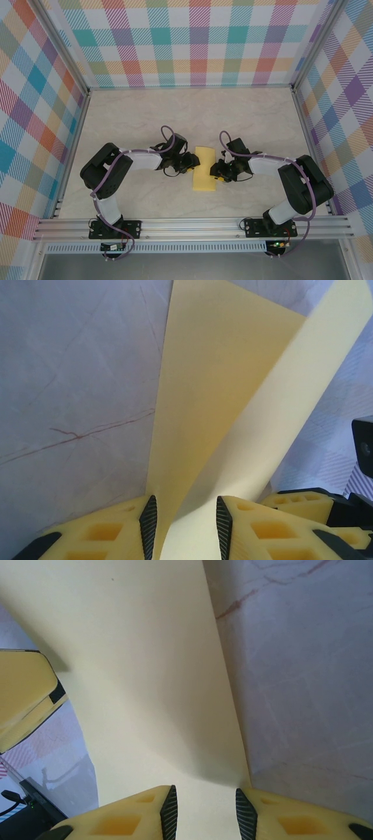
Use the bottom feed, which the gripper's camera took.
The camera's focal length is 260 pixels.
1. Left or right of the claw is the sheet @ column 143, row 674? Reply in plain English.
Relative to the end effector, the sheet @ column 143, row 674 falls on the left.
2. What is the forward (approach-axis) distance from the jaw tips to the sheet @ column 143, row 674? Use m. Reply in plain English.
In the pointing direction, the distance still to close between the jaws and the sheet @ column 143, row 674 is 0.022 m.
